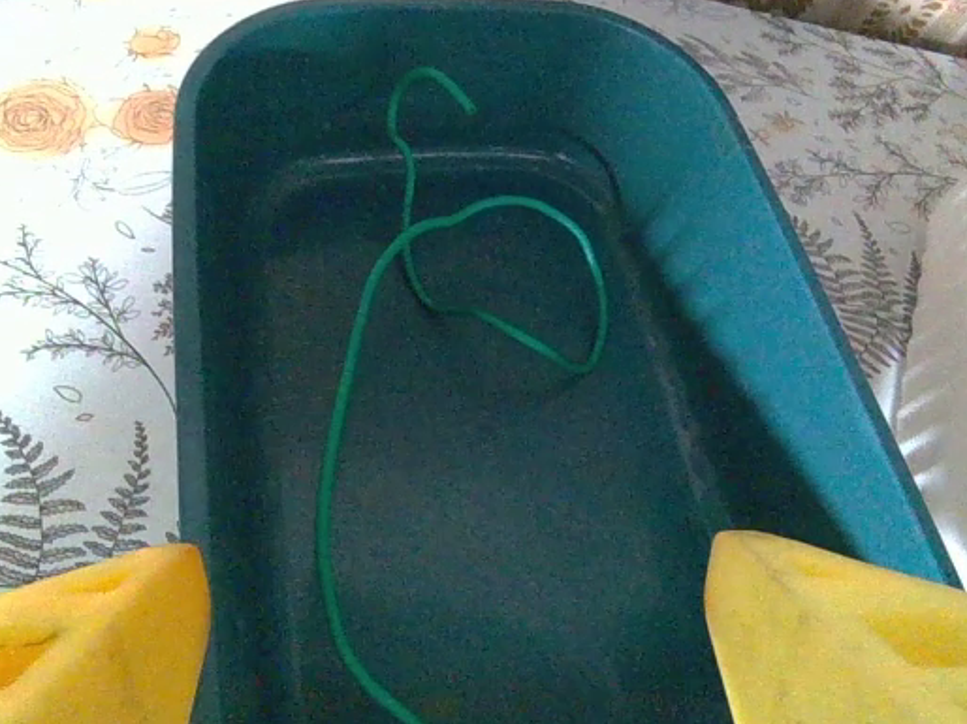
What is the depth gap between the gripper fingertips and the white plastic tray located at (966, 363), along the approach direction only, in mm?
121mm ahead.

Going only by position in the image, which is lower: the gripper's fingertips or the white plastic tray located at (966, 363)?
In the image, the gripper's fingertips appear lower than the white plastic tray located at (966, 363).

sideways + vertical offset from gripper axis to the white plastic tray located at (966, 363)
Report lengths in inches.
Shift 6.1in to the right and 1.5in down.

